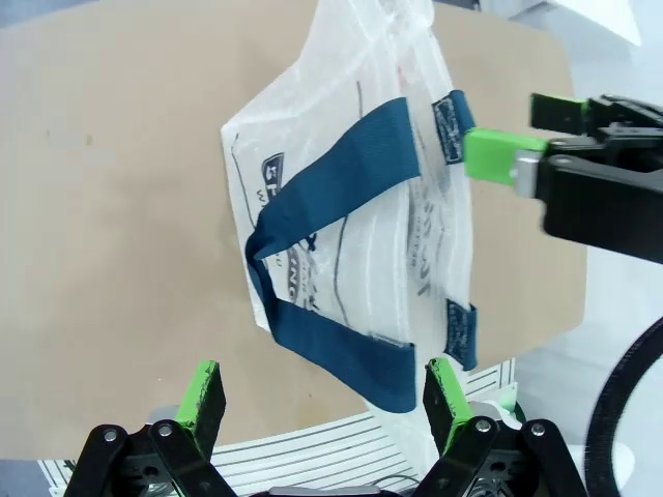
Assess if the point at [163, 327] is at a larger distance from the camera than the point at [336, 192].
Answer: yes
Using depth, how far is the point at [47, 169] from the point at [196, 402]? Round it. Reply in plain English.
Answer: I get 40 cm.
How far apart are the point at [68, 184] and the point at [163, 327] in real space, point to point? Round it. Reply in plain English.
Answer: 20 cm or so.
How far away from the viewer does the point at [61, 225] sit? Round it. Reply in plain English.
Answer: 36 cm, roughly.
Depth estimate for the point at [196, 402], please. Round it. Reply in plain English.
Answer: I'd say 11 cm.
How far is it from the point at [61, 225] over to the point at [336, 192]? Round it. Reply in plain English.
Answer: roughly 35 cm
